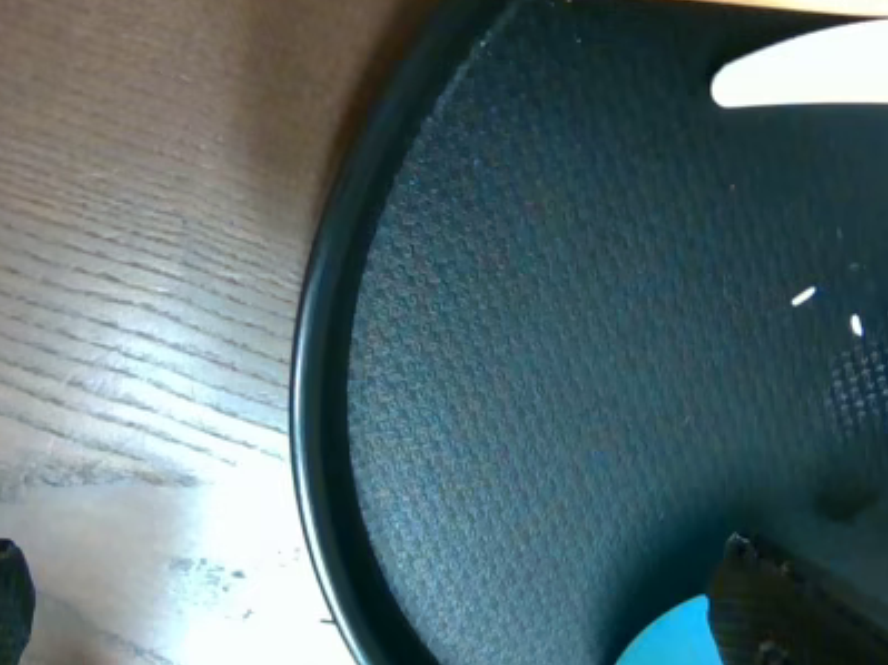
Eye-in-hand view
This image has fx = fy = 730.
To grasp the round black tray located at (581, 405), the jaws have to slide right.
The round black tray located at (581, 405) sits 22 cm from the camera.
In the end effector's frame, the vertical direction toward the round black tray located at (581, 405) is down.
